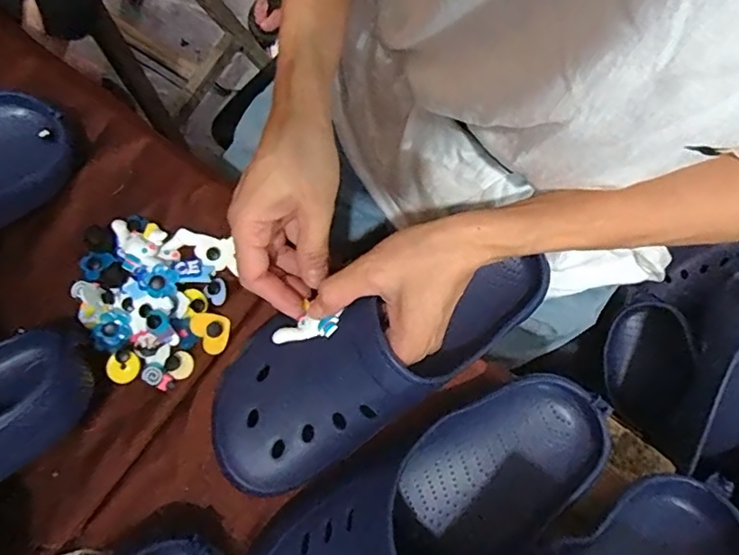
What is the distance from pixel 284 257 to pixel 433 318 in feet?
0.403

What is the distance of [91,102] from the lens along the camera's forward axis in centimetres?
44.5

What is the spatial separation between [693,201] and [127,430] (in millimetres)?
417

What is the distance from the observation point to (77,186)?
1.423 ft

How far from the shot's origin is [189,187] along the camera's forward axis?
433mm

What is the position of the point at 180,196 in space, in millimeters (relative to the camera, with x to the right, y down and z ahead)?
(-153, -65, 431)

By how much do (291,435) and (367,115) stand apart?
0.279 m

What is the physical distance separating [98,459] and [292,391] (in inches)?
7.14

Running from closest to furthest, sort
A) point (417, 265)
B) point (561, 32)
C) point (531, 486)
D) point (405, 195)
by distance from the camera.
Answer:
point (561, 32)
point (417, 265)
point (531, 486)
point (405, 195)

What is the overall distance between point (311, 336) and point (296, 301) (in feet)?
0.088

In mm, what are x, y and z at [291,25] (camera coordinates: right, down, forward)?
(-47, -153, 325)

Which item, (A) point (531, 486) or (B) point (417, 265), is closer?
(B) point (417, 265)

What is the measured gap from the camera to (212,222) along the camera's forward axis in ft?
1.397

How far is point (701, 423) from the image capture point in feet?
1.398

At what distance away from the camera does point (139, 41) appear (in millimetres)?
1146

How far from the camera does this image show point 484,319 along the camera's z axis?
0.397m

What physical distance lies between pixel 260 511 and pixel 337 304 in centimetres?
18.0

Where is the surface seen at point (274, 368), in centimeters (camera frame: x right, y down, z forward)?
(-6.3, 6.0, 35.2)

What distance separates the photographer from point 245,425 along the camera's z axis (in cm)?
34.3

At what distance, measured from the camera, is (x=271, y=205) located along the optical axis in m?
0.324

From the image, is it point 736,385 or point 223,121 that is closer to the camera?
point 736,385

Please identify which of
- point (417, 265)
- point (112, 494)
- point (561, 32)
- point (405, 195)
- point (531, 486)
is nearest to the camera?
point (561, 32)

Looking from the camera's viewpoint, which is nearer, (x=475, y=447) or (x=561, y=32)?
(x=561, y=32)
